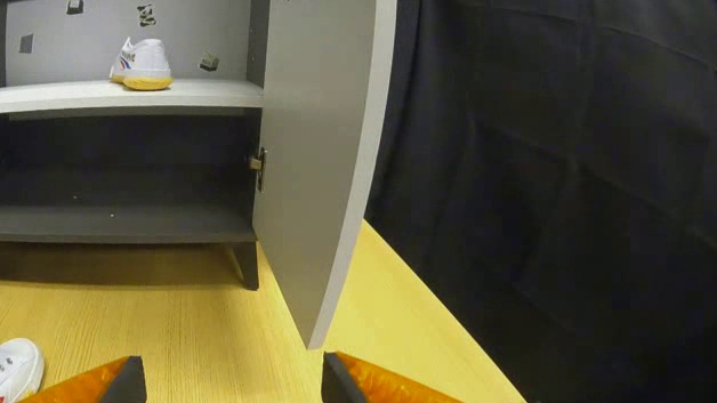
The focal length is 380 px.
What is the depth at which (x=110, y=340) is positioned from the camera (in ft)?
1.191

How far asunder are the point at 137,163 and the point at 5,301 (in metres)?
0.406

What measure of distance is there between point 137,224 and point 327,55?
375 mm

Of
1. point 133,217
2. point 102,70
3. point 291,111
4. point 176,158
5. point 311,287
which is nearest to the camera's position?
point 311,287

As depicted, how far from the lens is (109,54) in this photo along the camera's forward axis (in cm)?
50.2

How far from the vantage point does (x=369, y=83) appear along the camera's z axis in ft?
0.681

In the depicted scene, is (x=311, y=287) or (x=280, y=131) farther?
(x=280, y=131)

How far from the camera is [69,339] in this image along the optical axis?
335 millimetres

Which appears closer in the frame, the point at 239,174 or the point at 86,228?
the point at 86,228

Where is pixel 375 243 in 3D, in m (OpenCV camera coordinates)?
(0.039, 0.105, 0.808)

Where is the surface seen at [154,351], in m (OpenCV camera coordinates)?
(-0.245, 0.226, 0.378)

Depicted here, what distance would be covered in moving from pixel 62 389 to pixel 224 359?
14.45 inches

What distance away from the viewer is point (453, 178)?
3.389 feet

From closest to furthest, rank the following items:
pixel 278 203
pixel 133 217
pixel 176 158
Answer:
pixel 278 203, pixel 133 217, pixel 176 158

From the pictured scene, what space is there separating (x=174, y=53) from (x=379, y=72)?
1.788 feet

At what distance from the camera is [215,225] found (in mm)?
487

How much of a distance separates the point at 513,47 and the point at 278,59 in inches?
28.63

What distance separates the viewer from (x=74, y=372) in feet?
0.964

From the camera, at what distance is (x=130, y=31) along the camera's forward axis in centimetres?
50.3

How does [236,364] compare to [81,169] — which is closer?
[236,364]

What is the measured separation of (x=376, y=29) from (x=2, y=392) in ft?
1.561

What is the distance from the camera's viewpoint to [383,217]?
126.0cm

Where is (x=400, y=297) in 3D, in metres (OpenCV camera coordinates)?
(0.084, 0.191, 0.637)
